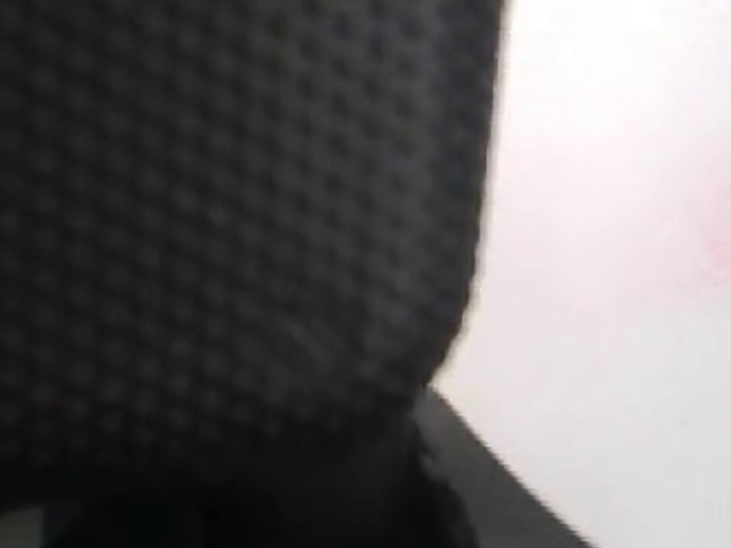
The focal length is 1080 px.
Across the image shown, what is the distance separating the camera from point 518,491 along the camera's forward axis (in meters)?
0.096

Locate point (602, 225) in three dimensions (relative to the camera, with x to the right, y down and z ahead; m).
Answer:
(0.028, -0.006, 0.131)

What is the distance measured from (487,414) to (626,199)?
31 millimetres

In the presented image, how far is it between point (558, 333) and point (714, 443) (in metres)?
0.028

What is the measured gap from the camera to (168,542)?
8.4 cm

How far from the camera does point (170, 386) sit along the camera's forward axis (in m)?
0.070

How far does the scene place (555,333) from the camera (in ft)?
0.437

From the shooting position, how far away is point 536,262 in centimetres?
13.0

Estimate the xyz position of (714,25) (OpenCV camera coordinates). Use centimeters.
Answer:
(4.0, -2.9, 12.7)

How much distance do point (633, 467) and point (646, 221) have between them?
0.032 meters

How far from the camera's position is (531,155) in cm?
12.6

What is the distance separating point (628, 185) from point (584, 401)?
0.027m

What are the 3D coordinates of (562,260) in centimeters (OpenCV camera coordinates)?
(2.3, -0.2, 13.1)

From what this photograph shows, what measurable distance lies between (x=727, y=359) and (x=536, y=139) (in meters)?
0.040

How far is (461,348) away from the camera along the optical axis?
0.130 meters

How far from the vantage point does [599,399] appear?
137mm

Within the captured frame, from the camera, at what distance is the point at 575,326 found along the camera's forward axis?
0.438ft

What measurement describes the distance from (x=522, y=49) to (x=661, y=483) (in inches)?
2.35
